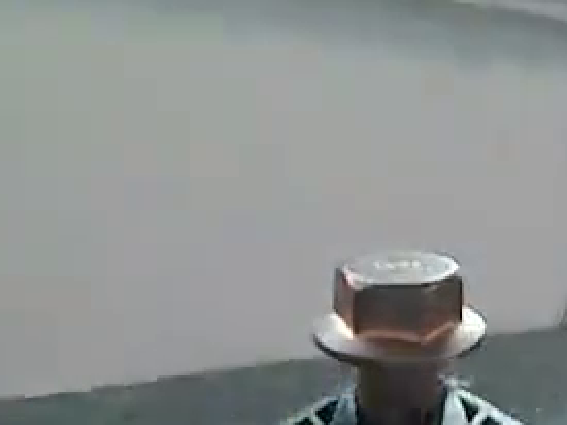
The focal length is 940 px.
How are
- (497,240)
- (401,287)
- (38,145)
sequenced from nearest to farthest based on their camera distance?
(401,287) → (38,145) → (497,240)

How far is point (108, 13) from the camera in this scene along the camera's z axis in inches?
16.90

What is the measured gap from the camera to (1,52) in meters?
0.41

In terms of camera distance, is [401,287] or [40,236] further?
[40,236]

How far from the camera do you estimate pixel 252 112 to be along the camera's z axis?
484mm

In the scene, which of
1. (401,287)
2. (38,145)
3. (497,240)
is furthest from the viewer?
(497,240)

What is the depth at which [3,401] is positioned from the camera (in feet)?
1.56

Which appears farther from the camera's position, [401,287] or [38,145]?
[38,145]

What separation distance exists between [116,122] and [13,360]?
0.423 ft

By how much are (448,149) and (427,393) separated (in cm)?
45.9

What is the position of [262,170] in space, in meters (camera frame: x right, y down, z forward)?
(-0.011, -0.022, 0.499)

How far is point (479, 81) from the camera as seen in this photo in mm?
550

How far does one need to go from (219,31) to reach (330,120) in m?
0.08

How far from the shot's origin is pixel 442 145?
555mm

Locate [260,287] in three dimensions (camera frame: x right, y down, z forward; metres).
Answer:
(-0.013, 0.042, 0.528)

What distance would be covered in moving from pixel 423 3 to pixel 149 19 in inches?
6.02

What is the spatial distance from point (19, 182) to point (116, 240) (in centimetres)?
5.5

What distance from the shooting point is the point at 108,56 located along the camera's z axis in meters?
0.44

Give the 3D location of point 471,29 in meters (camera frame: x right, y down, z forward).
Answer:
(0.107, -0.104, 0.530)

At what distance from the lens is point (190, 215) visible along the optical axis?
489 millimetres

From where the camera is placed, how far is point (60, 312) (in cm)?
48.0

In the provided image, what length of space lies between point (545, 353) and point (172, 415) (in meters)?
0.29
